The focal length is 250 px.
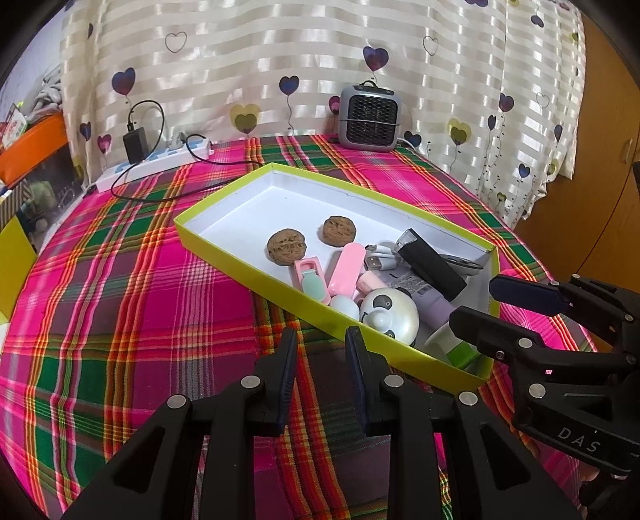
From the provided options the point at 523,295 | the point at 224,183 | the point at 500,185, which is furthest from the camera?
the point at 500,185

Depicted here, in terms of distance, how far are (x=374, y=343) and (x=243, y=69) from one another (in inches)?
20.64

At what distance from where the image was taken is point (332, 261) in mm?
217

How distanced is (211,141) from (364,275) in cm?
48.2

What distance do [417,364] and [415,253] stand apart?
0.295 feet

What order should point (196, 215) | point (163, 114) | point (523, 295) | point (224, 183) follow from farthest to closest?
point (163, 114) → point (224, 183) → point (196, 215) → point (523, 295)

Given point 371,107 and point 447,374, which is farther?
point 371,107

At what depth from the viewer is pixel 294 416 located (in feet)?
0.421

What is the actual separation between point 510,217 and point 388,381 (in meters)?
0.936

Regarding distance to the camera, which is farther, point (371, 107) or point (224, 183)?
point (371, 107)

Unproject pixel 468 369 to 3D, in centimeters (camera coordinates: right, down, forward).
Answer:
(9.6, 6.3, 13.0)

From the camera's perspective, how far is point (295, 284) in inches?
7.75

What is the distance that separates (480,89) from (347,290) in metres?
0.655

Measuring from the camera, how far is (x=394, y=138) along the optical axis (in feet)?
1.366

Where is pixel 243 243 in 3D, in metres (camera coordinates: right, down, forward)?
(-0.074, -0.028, 0.228)

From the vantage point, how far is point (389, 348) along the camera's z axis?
0.137m

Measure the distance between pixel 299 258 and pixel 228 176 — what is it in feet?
0.752

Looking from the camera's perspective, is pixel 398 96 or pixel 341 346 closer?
pixel 341 346

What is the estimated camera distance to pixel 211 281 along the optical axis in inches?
7.71

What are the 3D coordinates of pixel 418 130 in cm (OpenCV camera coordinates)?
(24.8, -35.5, 51.0)

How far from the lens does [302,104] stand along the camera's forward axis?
0.441m

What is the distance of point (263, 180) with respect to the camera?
28.7 centimetres

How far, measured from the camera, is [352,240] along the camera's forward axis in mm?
223
